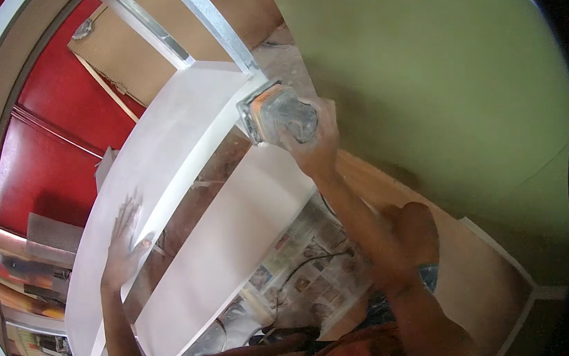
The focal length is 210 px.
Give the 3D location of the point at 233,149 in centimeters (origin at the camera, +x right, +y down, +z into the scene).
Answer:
(-31.6, -17.9, 128.4)

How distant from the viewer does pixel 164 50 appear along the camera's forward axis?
1.386 ft

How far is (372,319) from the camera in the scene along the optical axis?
0.43 metres

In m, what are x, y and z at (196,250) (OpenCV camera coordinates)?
(-0.375, 0.317, 0.820)

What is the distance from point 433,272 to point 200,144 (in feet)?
2.02

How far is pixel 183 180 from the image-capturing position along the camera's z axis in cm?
34.1

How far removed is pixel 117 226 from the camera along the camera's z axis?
1.074ft

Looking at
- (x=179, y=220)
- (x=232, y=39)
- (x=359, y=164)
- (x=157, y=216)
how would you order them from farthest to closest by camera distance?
1. (x=179, y=220)
2. (x=359, y=164)
3. (x=157, y=216)
4. (x=232, y=39)

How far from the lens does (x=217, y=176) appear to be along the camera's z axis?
4.071ft

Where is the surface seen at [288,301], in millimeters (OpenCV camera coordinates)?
(26, 491, 749)

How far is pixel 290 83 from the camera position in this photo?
133.3 cm

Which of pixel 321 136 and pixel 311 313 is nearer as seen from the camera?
pixel 321 136

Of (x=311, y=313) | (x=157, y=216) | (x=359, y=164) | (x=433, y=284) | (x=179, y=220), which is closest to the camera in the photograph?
(x=157, y=216)

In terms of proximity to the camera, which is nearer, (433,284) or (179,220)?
(433,284)

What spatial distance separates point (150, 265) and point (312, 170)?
1364 mm

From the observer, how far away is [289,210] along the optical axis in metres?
0.74

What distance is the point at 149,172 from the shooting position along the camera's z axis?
36.3cm

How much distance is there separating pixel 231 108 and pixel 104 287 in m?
0.41

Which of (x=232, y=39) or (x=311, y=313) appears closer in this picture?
(x=232, y=39)

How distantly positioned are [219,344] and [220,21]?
3.855 feet

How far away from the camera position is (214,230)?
0.82 m

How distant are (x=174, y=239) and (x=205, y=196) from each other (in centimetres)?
37.7

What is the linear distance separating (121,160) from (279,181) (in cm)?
54.0
